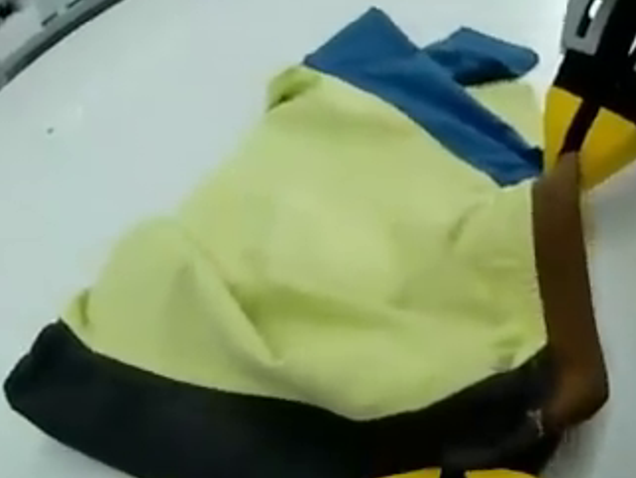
**depth of the round white desk seen at (163,98)
(Unit: inches) No need to be exact. Don't use digits.**
fourteen inches

**Determine the distance from point (286,173) to the round white desk seen at (163,98). (Unit: inches) No need to be exact. Don't use digits.**
eight inches

**depth from camera for point (393,373)
(Unit: inches) No need to be exact. Don't use digits.**
five inches

**Is point (143,163) farther from the camera than point (286,173)?**
yes

**Given 9 inches, is point (514,290) nearer the camera than that?**
yes

**Estimate how far from the lens point (373,361) is. (Unit: inches) No need to be exact. Don't use digits.**
five inches

**Can you tell how far point (516,90) is from the camera? (Unit: inches) No need to be exact. Don't use digits.**
ten inches

